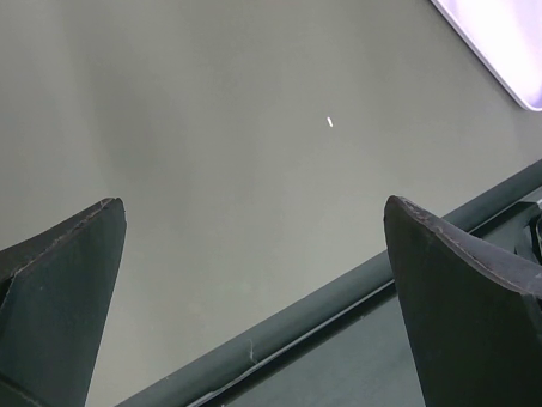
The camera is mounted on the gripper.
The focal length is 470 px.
Q1. After spinning the image half a turn, is the lilac tray at (522, 17) on the left-hand side?
a) no b) yes
A1. b

Q2. If the robot turned its wrist camera as little as possible so that the lilac tray at (522, 17) ended up dead centre, would it turn left or right?
a) right b) left
A2. a

